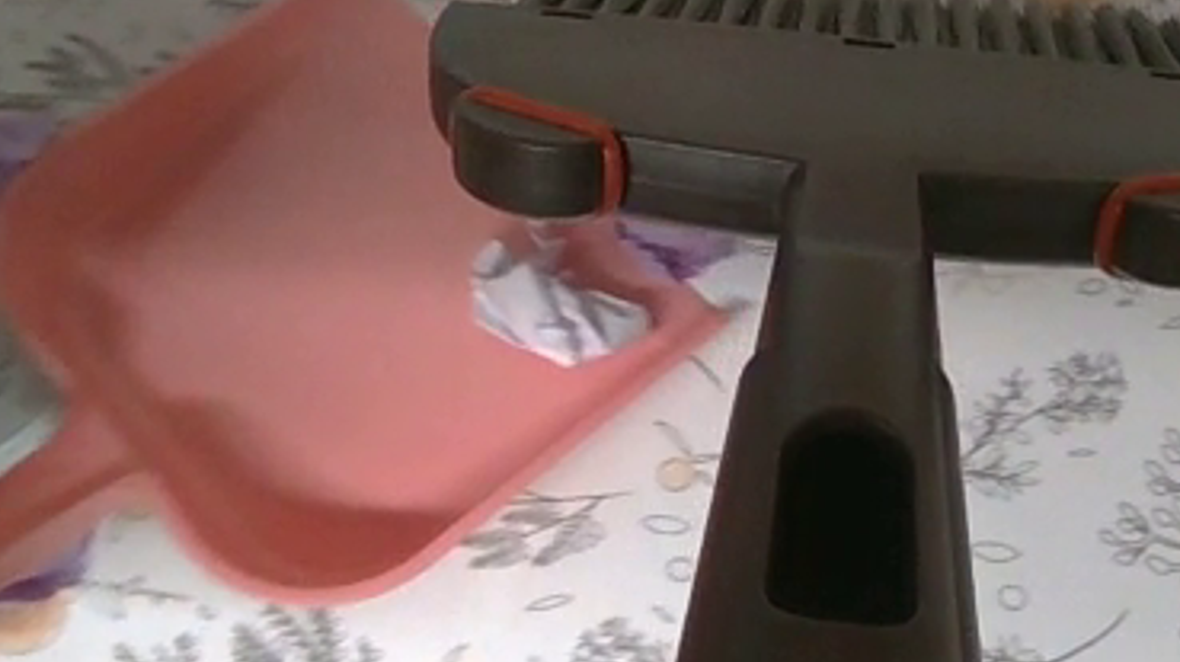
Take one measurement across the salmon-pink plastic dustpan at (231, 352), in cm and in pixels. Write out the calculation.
Physical size ≈ 13.4 cm
Endpoints: (57, 137), (411, 574)
Size in pixels = √((411 − 57)² + (574 − 137)²) = 562 px
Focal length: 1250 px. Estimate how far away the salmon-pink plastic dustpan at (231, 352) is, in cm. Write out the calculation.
Depth = focal length × physical size ÷ size in pixels = 1250 × 13.4 ÷ 562 = 29.8 cm
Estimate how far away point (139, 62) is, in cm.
34.0
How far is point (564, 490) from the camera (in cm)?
30.9
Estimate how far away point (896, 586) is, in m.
0.099
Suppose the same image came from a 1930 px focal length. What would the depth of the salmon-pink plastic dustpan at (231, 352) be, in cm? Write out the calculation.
Depth = focal length × physical size ÷ size in pixels = 1930 × 13.4 ÷ 562 = 46.0 cm
